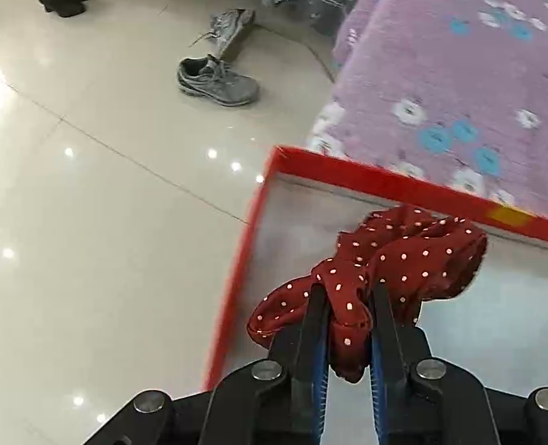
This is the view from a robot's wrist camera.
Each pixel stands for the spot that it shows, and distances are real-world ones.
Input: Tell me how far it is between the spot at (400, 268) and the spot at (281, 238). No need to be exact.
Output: 7 centimeters
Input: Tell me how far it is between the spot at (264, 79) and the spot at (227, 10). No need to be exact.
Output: 34 centimeters
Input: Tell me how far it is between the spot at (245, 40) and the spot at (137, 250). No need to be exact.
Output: 76 centimeters
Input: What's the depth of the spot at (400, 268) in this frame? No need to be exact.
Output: 12 centimeters
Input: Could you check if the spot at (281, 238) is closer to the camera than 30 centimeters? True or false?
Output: true
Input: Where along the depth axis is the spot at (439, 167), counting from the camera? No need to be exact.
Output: 21 centimeters
